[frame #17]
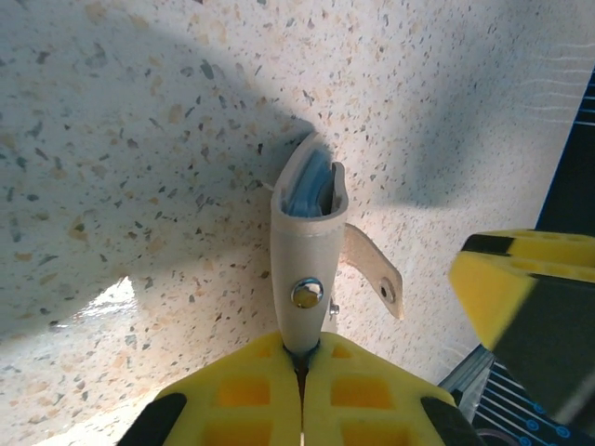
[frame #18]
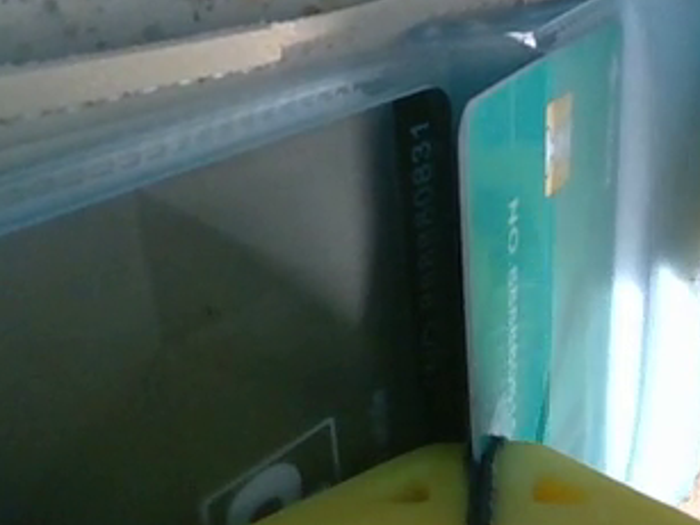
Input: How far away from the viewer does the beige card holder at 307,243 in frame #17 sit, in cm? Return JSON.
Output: {"value_cm": 6.9}
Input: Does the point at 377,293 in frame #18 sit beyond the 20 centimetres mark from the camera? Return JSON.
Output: {"value": false}
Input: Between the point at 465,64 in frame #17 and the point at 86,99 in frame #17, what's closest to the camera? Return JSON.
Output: {"value": "point at 86,99 in frame #17"}
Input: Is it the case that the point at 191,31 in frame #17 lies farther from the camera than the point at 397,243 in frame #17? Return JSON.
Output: {"value": false}
